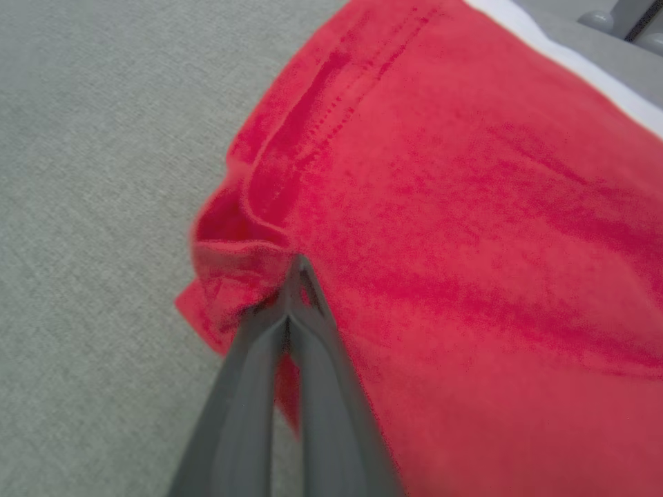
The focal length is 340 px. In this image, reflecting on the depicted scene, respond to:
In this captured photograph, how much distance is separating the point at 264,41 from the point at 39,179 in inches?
5.50

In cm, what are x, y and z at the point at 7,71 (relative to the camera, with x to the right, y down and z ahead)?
(-19.5, -10.7, 17.4)

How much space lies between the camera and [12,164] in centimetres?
14.7

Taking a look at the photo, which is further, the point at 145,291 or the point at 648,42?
the point at 648,42

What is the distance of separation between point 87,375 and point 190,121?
12.1cm

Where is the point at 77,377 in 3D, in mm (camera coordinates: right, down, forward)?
(-94, 48, 114)

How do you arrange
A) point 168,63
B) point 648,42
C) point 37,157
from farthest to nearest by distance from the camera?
point 648,42 > point 168,63 > point 37,157

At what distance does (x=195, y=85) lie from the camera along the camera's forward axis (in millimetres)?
169

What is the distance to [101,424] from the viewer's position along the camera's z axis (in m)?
0.109

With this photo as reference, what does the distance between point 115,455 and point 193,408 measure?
3.1 centimetres

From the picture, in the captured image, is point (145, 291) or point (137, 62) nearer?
point (145, 291)

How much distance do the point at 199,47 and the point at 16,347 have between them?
0.575ft

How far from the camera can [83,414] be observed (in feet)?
0.361

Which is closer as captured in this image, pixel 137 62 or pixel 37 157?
pixel 37 157

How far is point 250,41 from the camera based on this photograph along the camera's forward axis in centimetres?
18.6

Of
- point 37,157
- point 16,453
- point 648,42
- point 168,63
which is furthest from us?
point 648,42

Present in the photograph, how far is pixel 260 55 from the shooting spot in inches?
7.12

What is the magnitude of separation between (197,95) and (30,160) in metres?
0.090

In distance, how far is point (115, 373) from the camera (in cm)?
11.4

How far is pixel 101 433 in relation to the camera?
0.108 meters

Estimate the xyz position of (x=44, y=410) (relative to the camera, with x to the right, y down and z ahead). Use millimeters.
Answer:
(-105, 60, 110)

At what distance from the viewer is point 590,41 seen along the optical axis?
21.8cm

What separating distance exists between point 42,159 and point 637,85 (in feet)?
1.029
